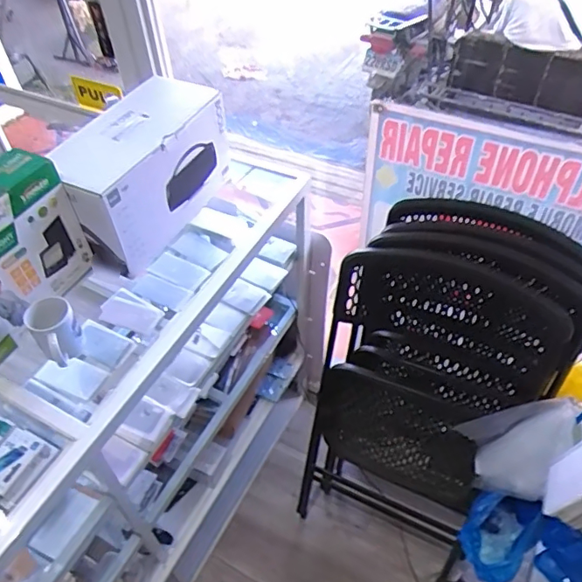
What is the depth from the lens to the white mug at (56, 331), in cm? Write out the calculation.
Edges: (37, 300), (76, 357)
Actual size across the line of sight: about 12.5 cm
Size in pixels = sqrt((76 - 37)^2 + (357 - 300)^2) = 69 px
Focal length: about 520 px
Distance from the camera = focal length * actual size / size in pixels = 520 * 12.5 / 69 = 94.2 cm
